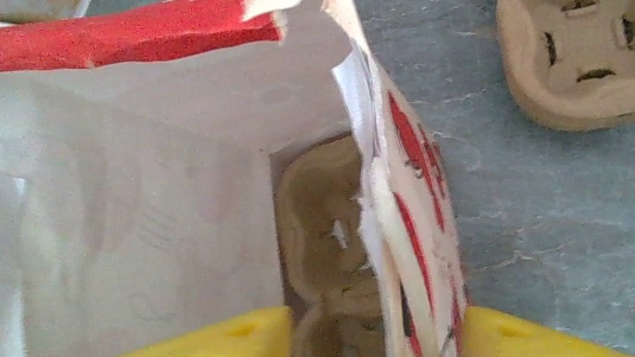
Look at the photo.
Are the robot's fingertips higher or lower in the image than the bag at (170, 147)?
In the image, the robot's fingertips appear lower than the bag at (170, 147).

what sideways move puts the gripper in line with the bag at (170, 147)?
To be in line with the bag at (170, 147), the fingertips should slide 9.7 centimeters left.

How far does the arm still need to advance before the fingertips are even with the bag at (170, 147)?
Projected onto the approach axis, the distance from the fingertips to the bag at (170, 147) comes to 12.8 centimeters.

